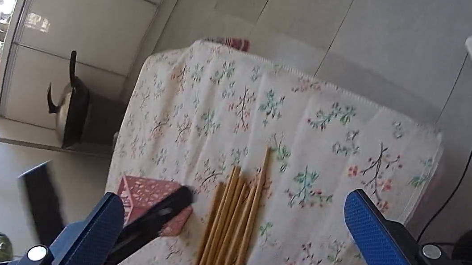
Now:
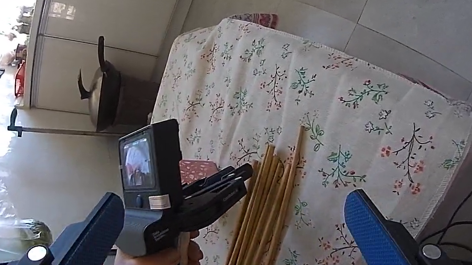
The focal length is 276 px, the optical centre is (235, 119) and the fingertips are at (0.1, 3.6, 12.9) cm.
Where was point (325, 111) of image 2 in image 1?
[292, 133]
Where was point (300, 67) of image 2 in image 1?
[269, 89]
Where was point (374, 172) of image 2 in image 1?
[341, 191]
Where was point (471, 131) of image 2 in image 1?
[439, 150]
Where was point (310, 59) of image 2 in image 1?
[280, 82]
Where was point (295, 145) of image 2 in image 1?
[262, 166]
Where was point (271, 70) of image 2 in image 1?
[239, 92]
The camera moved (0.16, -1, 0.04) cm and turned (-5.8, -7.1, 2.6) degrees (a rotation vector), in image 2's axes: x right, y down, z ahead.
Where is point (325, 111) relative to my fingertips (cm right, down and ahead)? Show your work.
Same point in image 1: (292, 133)
Lens distortion: too large to triangulate
Depth ≈ 28.8 cm
Right of the camera ≈ 9.8 cm
Down from the camera ≈ -0.8 cm
Offset = (right, down, depth) - fingertips = (9.8, -0.8, 28.8) - (0.1, 3.6, 12.9) = (9.7, -4.4, 15.9) cm
Would closing now pinch that exact spot? no
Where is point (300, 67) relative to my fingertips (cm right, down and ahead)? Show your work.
Same point in image 1: (269, 89)
Lens distortion: too large to triangulate
Depth ≈ 32.5 cm
Right of the camera ≈ 7.9 cm
Down from the camera ≈ -6.4 cm
Offset = (right, down, depth) - fingertips = (7.9, -6.4, 32.5) - (0.1, 3.6, 12.9) = (7.8, -10.0, 19.6) cm
Would closing now pinch that exact spot? no
